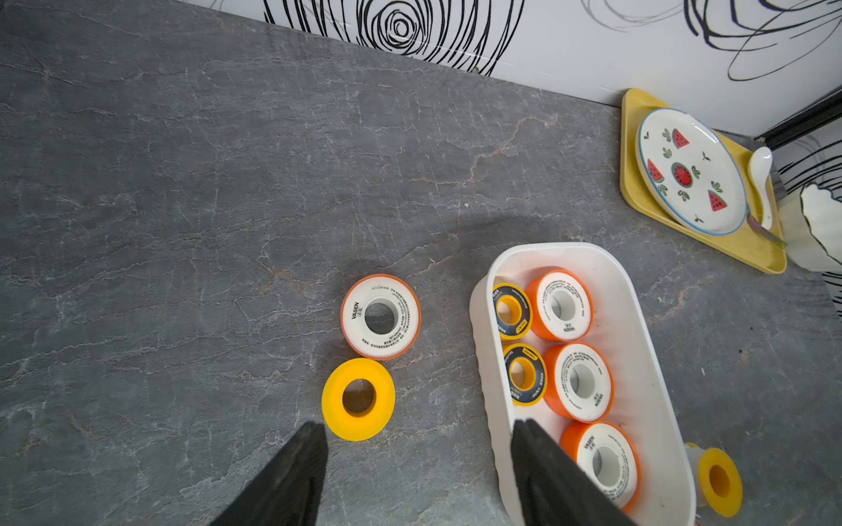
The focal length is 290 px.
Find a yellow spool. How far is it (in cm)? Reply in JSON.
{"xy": [355, 426], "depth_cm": 22.9}
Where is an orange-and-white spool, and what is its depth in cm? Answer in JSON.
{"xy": [557, 293], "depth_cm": 31.6}
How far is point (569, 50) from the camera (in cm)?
42.1
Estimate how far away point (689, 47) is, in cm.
42.7
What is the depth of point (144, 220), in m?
0.25
